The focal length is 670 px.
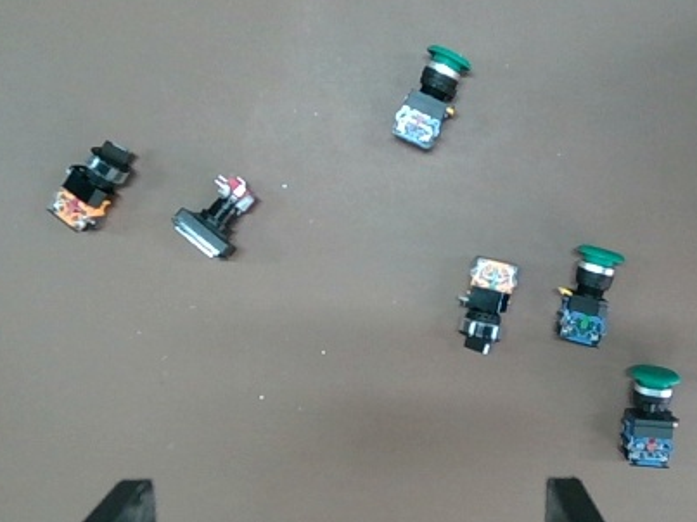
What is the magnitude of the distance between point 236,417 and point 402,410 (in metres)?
0.15

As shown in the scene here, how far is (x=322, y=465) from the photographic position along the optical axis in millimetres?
586

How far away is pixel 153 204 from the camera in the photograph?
0.59 meters

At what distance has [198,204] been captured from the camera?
1.916 ft

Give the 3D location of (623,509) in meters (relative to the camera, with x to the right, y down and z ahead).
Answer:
(0.234, 0.212, 0.553)

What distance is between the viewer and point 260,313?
0.58 metres

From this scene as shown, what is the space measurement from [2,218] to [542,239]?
46.9 centimetres

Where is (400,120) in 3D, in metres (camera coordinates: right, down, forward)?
(0.042, -0.113, 0.534)

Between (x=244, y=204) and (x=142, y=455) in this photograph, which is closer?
(x=244, y=204)

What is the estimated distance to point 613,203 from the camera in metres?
0.54

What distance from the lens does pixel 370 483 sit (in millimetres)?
581

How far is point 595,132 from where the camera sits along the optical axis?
0.54m

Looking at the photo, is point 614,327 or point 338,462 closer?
point 614,327

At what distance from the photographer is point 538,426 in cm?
55.8

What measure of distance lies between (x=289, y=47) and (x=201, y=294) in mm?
223

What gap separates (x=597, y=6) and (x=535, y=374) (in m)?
0.31

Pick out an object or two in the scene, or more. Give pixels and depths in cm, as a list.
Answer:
- green push buttons [590,298]: 52.2 cm
